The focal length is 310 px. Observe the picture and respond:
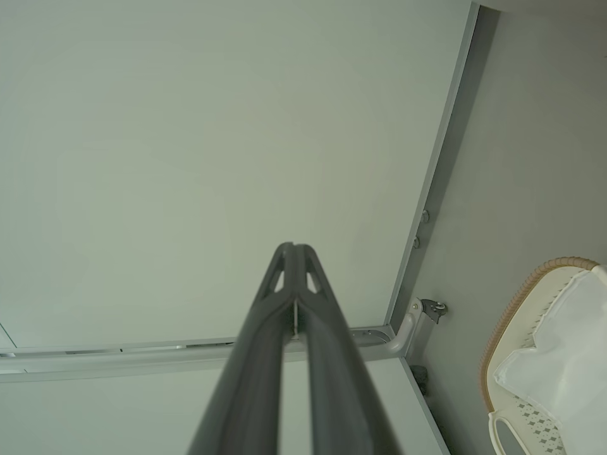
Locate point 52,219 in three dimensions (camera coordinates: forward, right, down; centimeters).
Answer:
(66.0, -56.9, -1.8)

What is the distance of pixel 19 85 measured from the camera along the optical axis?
51.7cm

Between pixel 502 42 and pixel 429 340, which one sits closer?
pixel 502 42

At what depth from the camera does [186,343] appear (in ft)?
3.01

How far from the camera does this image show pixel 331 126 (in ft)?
2.18

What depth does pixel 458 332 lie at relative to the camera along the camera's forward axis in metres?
0.79

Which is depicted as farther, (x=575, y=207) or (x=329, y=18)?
(x=329, y=18)

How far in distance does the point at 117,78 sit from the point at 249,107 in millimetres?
250

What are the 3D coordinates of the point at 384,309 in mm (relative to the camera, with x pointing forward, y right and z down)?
(997, 256, 259)

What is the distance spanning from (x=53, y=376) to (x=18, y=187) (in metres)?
0.49

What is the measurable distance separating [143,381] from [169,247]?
359 mm

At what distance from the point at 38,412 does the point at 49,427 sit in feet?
0.18

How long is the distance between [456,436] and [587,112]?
0.78m

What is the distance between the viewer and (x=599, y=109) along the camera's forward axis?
1.485 feet

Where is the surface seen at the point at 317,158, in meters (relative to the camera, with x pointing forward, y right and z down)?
(0.698, 0.031, -0.155)

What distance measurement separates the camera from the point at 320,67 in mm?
602

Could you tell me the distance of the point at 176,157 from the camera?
0.64 metres

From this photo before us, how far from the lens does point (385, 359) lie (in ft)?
2.96

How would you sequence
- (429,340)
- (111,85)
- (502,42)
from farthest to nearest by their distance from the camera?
1. (429,340)
2. (502,42)
3. (111,85)

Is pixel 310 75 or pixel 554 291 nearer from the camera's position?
pixel 554 291

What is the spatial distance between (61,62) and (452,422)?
3.888 ft

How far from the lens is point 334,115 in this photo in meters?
0.65

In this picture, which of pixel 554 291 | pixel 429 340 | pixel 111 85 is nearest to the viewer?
pixel 554 291
